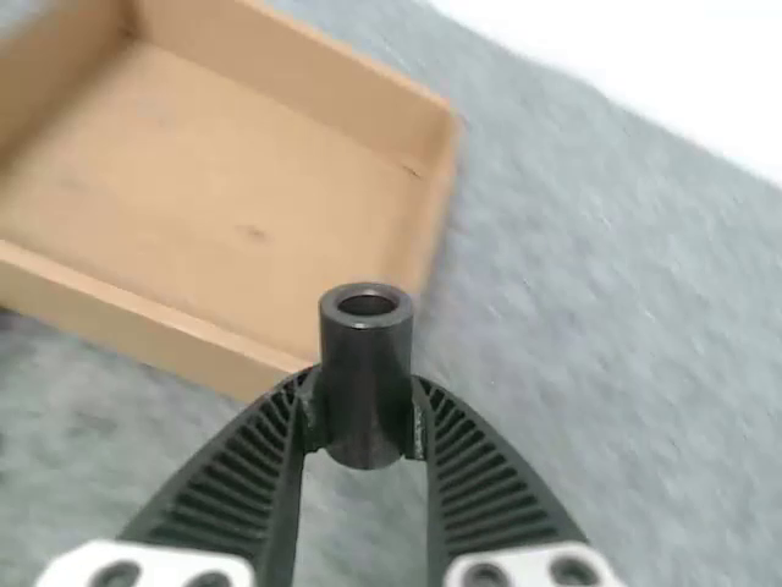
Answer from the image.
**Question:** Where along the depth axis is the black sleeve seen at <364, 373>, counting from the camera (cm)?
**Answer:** 11.2 cm

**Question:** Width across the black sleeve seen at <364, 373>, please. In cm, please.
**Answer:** 2.3 cm

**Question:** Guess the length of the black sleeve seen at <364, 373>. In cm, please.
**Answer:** 4.2 cm

